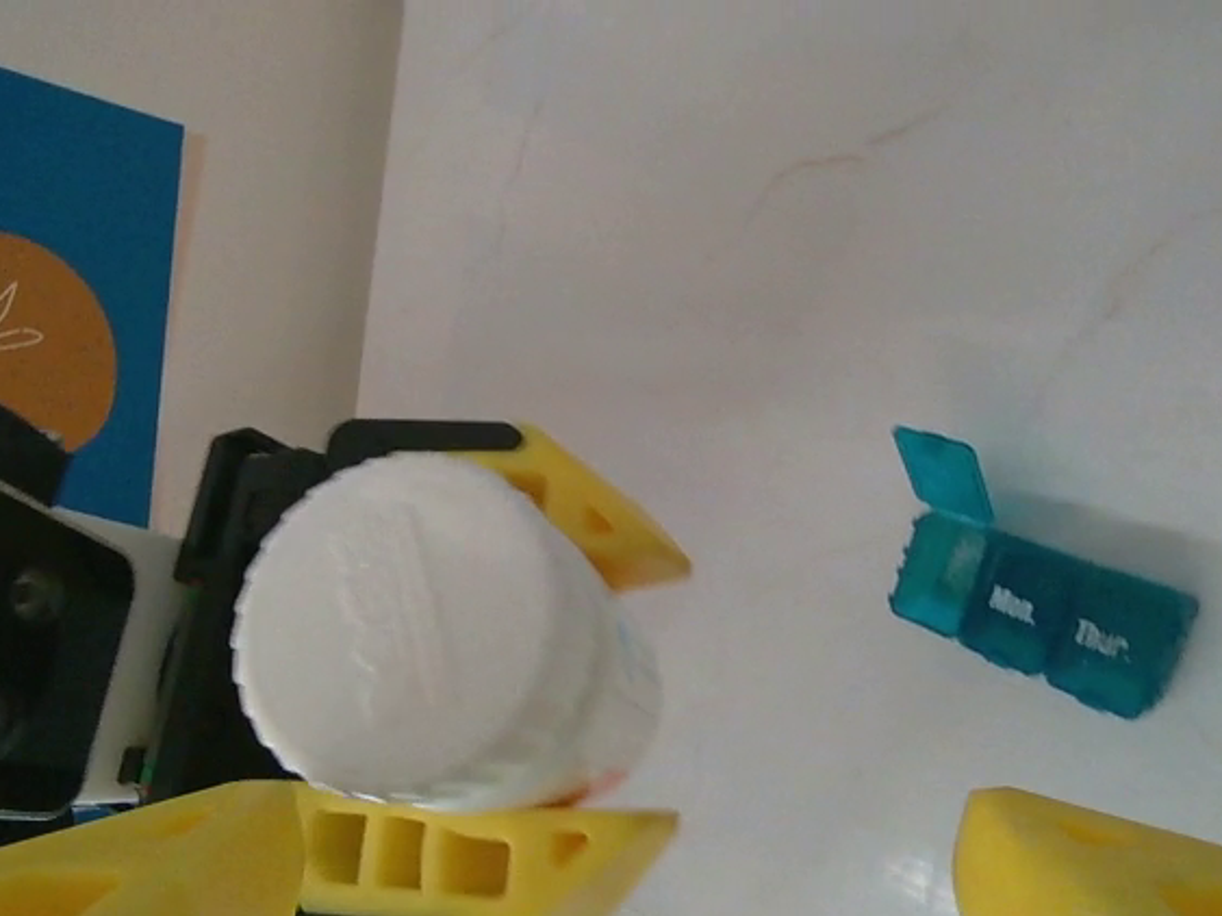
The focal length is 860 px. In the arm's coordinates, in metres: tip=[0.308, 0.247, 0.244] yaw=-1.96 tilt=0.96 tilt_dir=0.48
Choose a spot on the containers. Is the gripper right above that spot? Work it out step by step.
Containers: at (1055, 621)
Going straight down, the gripper lands at: (1205, 687)
Offset right in the picture ≈ -0.033 m
Offset up in the picture ≈ 0.019 m
Picture right, in the arm's axes = (cos(yaw), sin(yaw)) = (cos(-1.96), sin(-1.96)) = (-0.379, -0.925)
Picture up, in the arm's axes = (-sin(yaw), cos(yaw)) = (0.925, -0.379)
Move = offset right · picture right + offset up · picture up = -0.033 · (-0.379, -0.925) + 0.019 · (0.925, -0.379) = (0.030, 0.023) m
New position = tip + move = (0.308, 0.247) + (0.030, 0.023) = (0.338, 0.270) m
Distance to move = √(0.030² + 0.023²) = 0.038 m
Lined up (within 0.02 m)? 0.038 ≥ 0.02, so no
